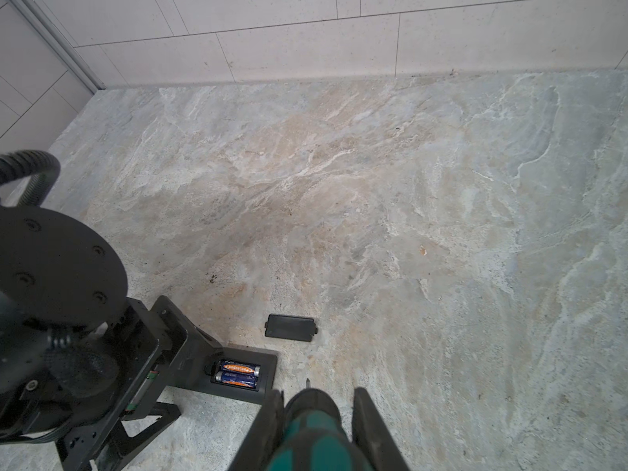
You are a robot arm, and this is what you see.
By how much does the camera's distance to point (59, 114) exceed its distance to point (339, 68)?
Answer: Depth difference is 0.122 meters.
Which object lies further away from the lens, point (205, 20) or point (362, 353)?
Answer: Point (205, 20), it's more distant.
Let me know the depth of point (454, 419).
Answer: Point (454, 419) sits about 0.224 meters away.
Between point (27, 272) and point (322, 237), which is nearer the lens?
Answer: point (27, 272)
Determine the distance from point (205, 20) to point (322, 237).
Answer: Around 0.465 meters.
